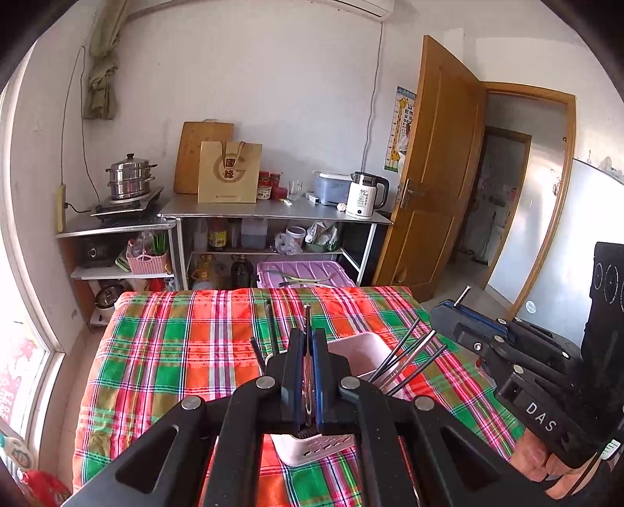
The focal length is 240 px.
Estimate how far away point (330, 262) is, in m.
1.600
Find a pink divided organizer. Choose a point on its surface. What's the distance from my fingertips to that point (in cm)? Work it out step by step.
Where the fingertips would meet: pixel (308, 335), depth ≈ 13.1 cm
Pink divided organizer: pixel (312, 270), depth ≈ 147.5 cm
Forward = object depth − fingertip depth = 147.5 − 13.1 = 134.4 cm
Right of the fingertips ≈ 2.3 cm
Down from the fingertips ≈ -5.3 cm
Total distance = √(forward² + right² + down²) = √(134.4² + 2.3² + (-5.3)²) = 134.5 cm
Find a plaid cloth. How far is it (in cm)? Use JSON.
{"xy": [167, 347], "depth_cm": 37.1}
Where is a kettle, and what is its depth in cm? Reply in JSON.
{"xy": [362, 190], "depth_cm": 115.4}
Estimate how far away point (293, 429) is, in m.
0.068
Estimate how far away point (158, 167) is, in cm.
113.4
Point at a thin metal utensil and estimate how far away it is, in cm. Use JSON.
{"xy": [382, 367], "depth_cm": 21.7}
